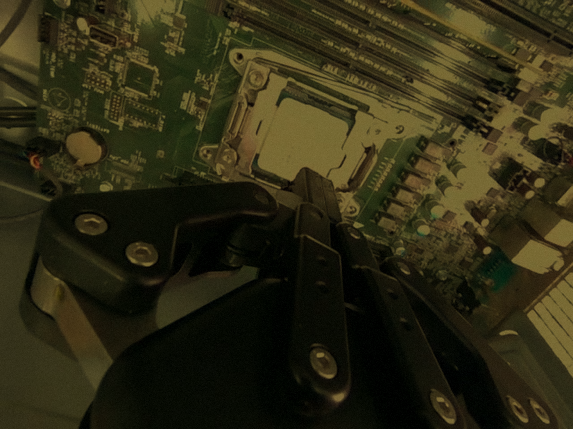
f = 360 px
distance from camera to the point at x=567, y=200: 7.8 inches
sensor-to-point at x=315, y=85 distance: 7.2 inches
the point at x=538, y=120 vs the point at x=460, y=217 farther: The point at x=460, y=217
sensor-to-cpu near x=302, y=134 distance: 7.5 inches
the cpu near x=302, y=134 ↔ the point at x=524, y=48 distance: 4.6 inches
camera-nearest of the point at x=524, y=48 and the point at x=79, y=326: The point at x=79, y=326
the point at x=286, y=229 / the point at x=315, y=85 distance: 3.9 inches
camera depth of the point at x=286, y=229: 4.6 inches
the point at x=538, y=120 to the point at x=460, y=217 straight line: 2.7 inches
